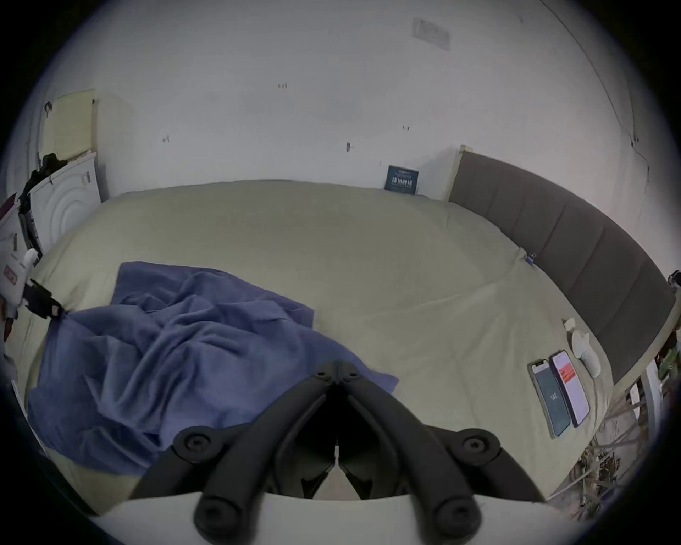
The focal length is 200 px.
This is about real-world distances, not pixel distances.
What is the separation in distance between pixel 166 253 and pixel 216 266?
0.135 m

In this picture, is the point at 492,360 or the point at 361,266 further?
the point at 361,266

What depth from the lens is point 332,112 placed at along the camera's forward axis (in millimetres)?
724

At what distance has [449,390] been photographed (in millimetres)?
184

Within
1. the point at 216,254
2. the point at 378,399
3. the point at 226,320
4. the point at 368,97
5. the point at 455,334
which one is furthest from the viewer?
the point at 368,97

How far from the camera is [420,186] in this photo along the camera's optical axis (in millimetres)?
994

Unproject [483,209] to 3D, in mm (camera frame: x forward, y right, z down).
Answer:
(673, 594, -264)

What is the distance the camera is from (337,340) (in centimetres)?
22.4

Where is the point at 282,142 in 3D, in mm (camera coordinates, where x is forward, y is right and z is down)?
(780, -267, -603)

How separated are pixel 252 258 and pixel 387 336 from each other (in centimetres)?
24.4

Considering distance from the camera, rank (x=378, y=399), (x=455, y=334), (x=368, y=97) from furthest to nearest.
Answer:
(x=368, y=97) > (x=455, y=334) > (x=378, y=399)

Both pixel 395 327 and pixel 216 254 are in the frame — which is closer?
pixel 395 327

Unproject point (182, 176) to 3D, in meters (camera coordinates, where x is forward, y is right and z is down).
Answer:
(0.766, -0.828, -0.508)

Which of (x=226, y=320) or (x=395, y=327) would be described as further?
(x=395, y=327)

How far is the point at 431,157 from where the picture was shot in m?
0.890

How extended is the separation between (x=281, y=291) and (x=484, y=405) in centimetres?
30.5

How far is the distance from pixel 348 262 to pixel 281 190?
468 millimetres

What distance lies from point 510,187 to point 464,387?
750mm

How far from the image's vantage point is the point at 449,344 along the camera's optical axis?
0.233m

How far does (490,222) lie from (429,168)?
0.487 metres

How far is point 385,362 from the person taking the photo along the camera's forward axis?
0.209 meters

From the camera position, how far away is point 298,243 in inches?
14.67

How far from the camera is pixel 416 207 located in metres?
0.680
